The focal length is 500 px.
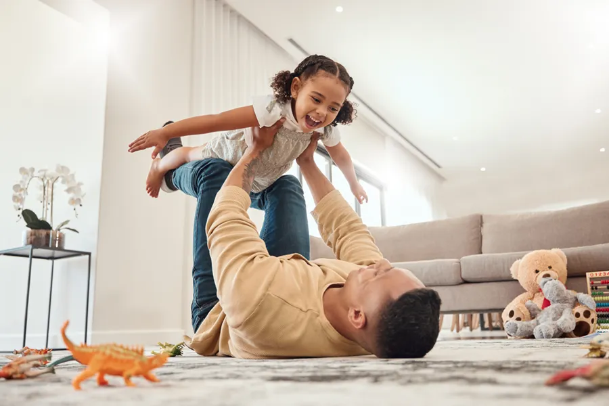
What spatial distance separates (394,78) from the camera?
5.46 m

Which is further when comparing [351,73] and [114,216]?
[351,73]

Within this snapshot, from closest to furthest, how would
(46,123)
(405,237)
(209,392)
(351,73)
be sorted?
(209,392) < (46,123) < (405,237) < (351,73)

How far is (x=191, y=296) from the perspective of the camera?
3.40 meters

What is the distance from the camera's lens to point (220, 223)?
1135mm

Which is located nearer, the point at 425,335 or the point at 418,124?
the point at 425,335

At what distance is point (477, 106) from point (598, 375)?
6.06 metres

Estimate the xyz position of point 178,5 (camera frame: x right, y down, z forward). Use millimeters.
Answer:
(-941, -1470, 3689)

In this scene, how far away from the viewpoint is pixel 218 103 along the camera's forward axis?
385 centimetres

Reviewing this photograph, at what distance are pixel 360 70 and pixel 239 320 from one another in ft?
15.3

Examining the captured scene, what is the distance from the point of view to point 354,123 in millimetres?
6430

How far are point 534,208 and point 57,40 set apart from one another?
324 inches

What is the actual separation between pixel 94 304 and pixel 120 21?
178cm

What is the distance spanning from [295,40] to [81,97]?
229 centimetres

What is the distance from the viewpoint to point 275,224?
1.60 m

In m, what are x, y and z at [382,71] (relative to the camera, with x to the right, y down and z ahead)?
(0.84, -1.41, 5.32)

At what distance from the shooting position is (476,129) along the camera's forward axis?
6.80m

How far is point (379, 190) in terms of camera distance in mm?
7320

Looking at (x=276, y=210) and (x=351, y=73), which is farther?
(x=351, y=73)

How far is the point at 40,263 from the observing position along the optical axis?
2990mm

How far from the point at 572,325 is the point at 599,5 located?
320 cm

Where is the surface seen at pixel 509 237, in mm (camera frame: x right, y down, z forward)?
(1540, 262, 3725)

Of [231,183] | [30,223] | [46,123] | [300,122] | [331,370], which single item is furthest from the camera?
[46,123]
